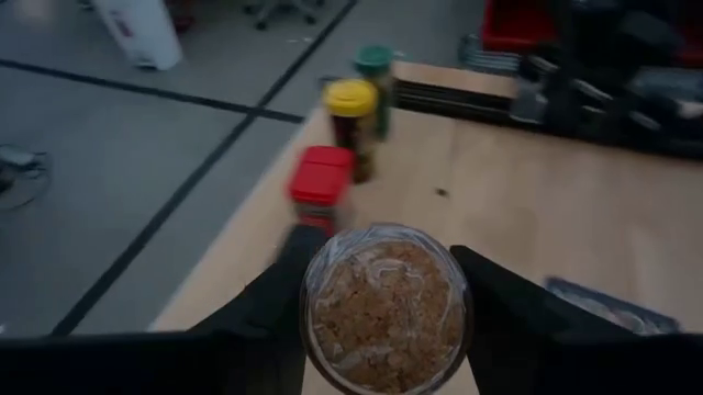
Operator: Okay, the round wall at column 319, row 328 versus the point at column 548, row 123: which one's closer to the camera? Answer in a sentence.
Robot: It's the round wall at column 319, row 328.
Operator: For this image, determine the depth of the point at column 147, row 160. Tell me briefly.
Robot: 185.1 cm or so.
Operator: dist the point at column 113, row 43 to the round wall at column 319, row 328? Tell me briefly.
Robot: Somewhere around 355.7 cm.
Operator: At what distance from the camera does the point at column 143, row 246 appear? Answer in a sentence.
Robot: It's roughly 148.6 cm from the lens.
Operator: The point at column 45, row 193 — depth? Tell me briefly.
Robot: 173.0 cm or so.
